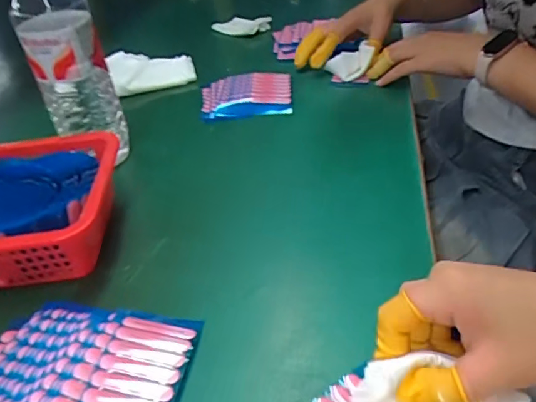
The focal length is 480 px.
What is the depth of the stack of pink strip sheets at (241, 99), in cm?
62.5
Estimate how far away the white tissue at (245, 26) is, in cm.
85.3
